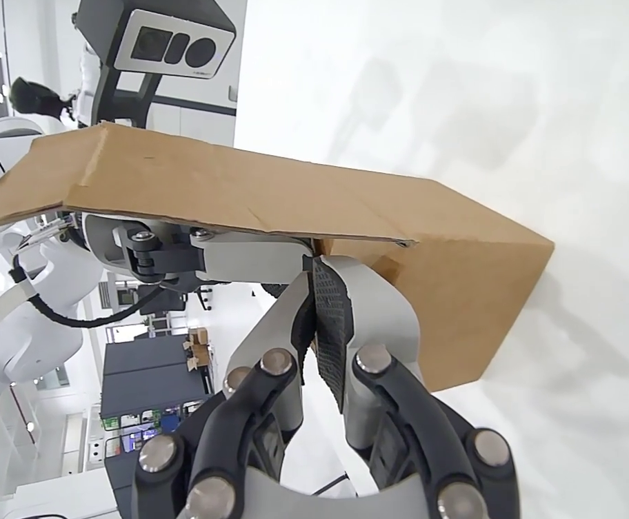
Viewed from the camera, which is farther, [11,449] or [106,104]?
[11,449]

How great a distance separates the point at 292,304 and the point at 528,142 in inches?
5.01

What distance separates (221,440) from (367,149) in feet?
0.755

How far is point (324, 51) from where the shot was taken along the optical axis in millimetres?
313

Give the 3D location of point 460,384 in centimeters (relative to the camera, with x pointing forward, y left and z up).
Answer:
(15.9, -7.3, -6.4)

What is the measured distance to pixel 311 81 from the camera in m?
0.339

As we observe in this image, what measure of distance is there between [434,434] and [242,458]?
1.52 inches

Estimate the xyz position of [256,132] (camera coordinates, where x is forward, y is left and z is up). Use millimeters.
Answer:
(486, 85, 176)

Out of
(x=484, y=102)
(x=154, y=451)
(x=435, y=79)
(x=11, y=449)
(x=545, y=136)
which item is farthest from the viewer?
(x=11, y=449)

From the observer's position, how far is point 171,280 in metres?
0.170

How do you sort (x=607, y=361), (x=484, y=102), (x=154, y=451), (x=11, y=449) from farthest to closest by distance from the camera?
(x=11, y=449) → (x=484, y=102) → (x=607, y=361) → (x=154, y=451)

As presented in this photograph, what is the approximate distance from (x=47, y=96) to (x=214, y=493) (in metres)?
2.350

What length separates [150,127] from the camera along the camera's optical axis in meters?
0.753

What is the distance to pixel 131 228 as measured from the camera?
0.526 ft

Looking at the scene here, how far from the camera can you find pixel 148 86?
0.678 ft

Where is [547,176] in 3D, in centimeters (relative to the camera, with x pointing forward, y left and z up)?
(13.2, -9.7, 3.5)

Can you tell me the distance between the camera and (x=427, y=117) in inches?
7.78

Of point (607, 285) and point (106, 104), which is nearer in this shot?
point (607, 285)

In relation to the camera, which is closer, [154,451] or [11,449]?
[154,451]

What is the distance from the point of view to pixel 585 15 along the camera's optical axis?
0.116 meters

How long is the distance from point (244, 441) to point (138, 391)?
4.911 metres

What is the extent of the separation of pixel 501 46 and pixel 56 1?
8818mm

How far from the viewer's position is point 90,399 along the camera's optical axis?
6.718 m
